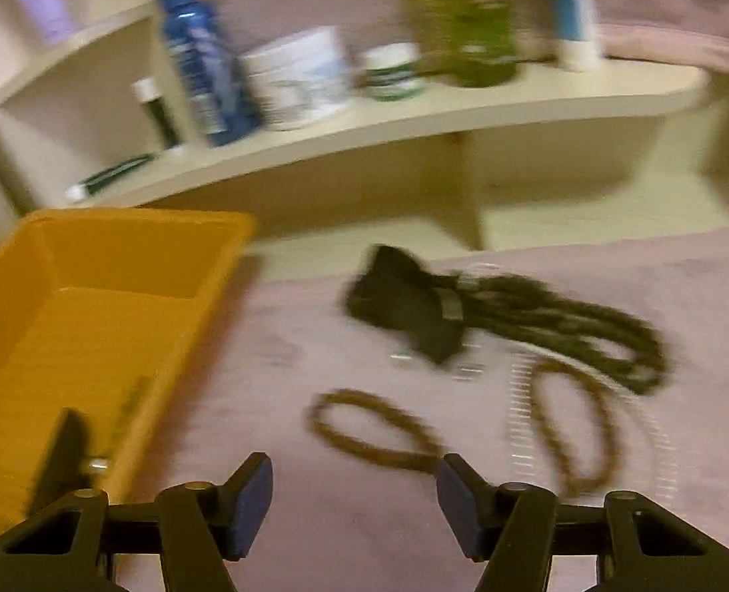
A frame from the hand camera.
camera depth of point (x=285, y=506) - 214 mm
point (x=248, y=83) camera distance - 332 mm
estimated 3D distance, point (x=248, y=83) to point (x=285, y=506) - 285 mm
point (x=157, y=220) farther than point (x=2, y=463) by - 89 mm
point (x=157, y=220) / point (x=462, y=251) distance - 222 mm
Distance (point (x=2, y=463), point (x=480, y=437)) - 303 mm
